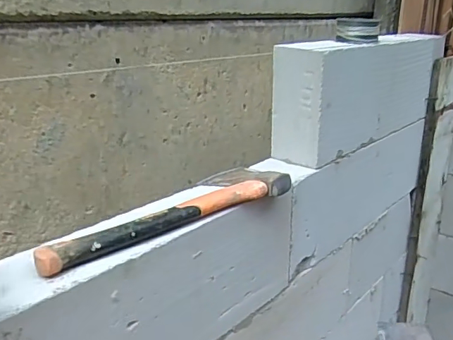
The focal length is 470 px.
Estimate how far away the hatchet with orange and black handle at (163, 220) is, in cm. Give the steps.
Endpoints: (33, 262), (282, 173)
True size ≈ 34.4 cm
Apparent size = √((282 - 33)² + (262 - 173)²) = 264 px
Depth = focal length × true size / apparent size = 470 × 34.4 / 264 = 61.2 cm
